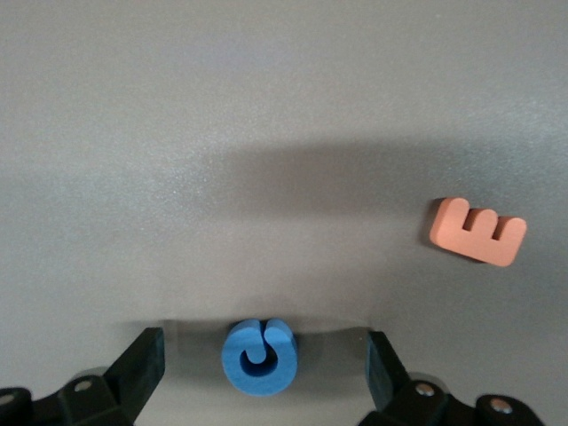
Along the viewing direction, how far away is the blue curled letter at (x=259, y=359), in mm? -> 146 mm or so.
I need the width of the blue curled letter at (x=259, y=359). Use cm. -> 3.2 cm or so.
